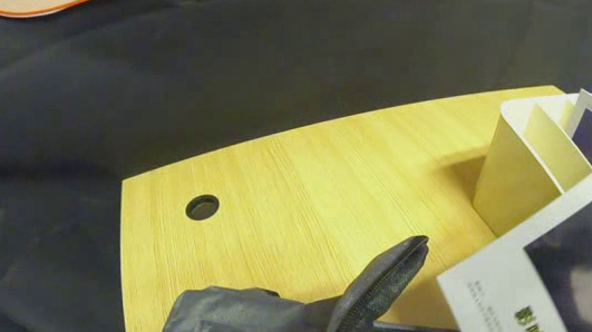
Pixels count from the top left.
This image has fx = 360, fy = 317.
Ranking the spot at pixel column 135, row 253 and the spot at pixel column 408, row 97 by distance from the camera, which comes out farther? The more distant is the spot at pixel column 408, row 97.
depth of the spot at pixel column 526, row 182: The spot at pixel column 526, row 182 sits about 0.401 m away.
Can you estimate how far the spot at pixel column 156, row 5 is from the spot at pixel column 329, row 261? Approximately 0.502 m.
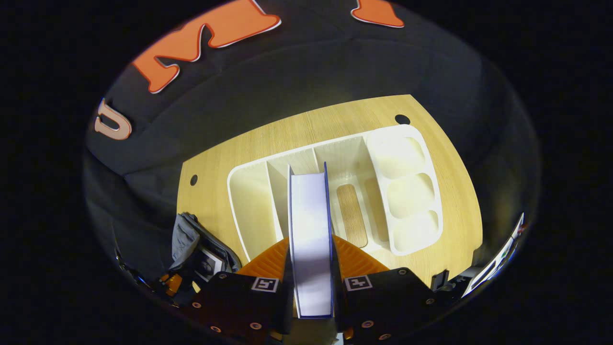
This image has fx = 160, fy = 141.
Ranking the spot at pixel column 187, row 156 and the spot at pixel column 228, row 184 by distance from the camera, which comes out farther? The more distant is the spot at pixel column 187, row 156.
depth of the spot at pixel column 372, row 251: The spot at pixel column 372, row 251 sits about 0.296 m away.
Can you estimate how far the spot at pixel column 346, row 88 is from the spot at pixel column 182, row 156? Approximately 0.788 m.
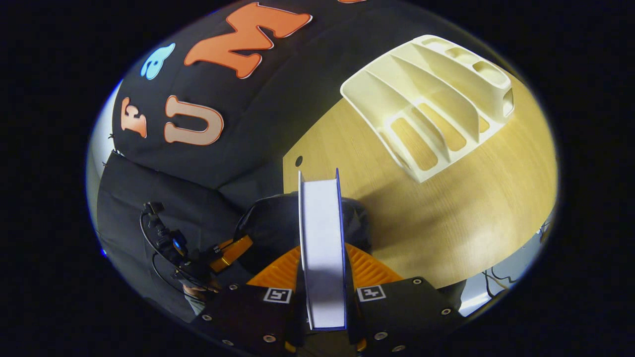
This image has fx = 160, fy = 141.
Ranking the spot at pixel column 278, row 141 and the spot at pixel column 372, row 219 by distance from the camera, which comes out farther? The more distant is the spot at pixel column 278, row 141.
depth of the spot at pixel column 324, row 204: The spot at pixel column 324, row 204 sits about 0.135 m away.
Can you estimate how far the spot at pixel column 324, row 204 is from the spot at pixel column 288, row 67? Approximately 0.578 m.
